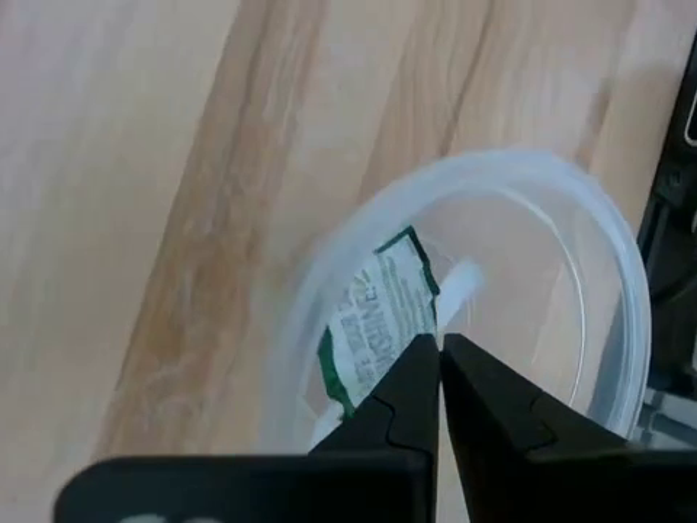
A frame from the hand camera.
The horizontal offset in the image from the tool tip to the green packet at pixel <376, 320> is 15 millimetres to the left.
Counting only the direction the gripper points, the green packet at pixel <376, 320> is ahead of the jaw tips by 24 millimetres.
